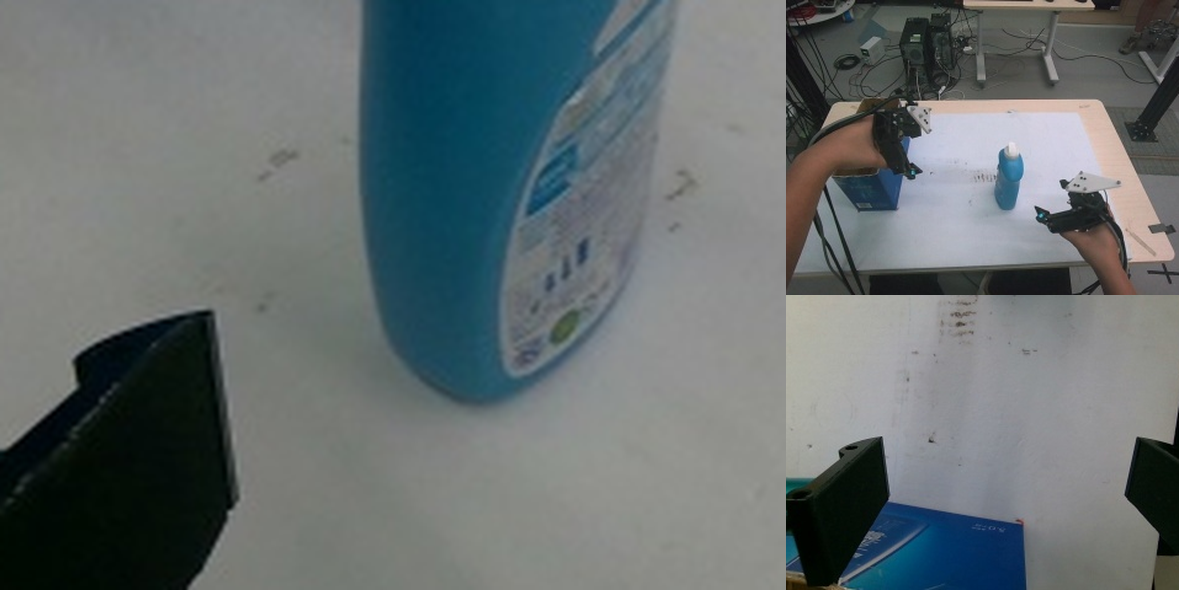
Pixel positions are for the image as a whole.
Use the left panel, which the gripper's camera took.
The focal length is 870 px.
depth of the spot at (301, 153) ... 11.6 in.
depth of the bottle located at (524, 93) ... 6.0 in.
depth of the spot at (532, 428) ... 8.8 in.
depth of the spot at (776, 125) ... 11.0 in.
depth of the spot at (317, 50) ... 12.9 in.
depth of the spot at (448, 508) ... 8.3 in.
